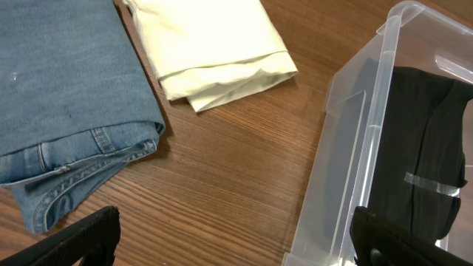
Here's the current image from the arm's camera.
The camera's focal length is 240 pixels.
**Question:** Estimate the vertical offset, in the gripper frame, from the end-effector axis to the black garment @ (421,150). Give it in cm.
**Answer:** down 8.0

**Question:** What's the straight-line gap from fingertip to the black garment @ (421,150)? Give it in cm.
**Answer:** 31.5

